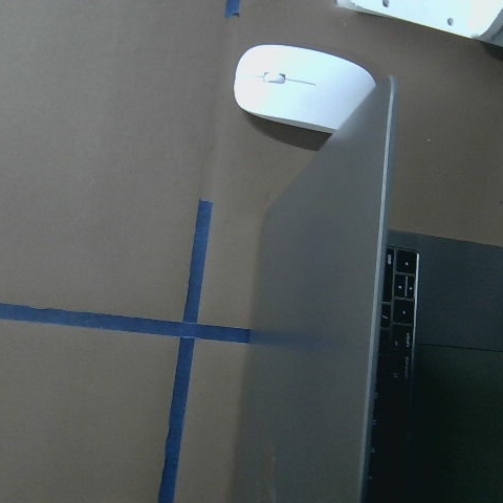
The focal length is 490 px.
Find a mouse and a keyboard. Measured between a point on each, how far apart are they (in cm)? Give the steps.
Mouse: pixel (287, 84), depth ≈ 34.7 cm
Keyboard: pixel (388, 450), depth ≈ 34.3 cm
Offset across the image ≈ 26.9 cm
Depth offset = 34.7 - 34.3 = 0.4 cm
Distance = sqrt(offset across the image^2 + depth offset^2) = sqrt(26.9^2 + 0.4^2) = 26.9 cm
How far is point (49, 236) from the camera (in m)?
0.316
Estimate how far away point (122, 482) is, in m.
0.307
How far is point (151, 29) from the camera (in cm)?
35.2
